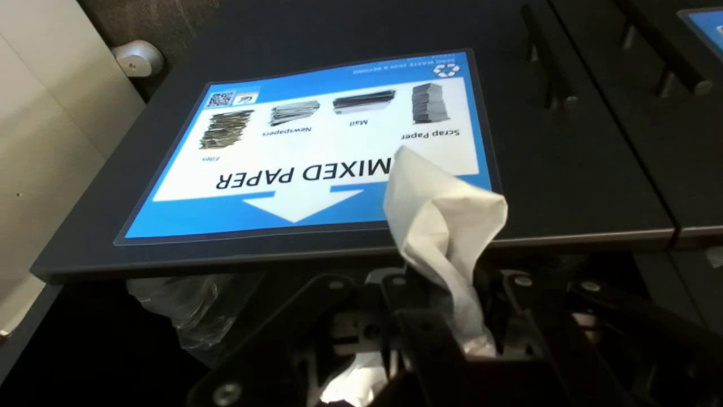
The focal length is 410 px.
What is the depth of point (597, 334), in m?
0.114
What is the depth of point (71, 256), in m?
0.323
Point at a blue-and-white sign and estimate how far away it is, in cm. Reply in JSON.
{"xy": [279, 164], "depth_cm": 34.4}
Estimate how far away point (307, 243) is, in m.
0.283
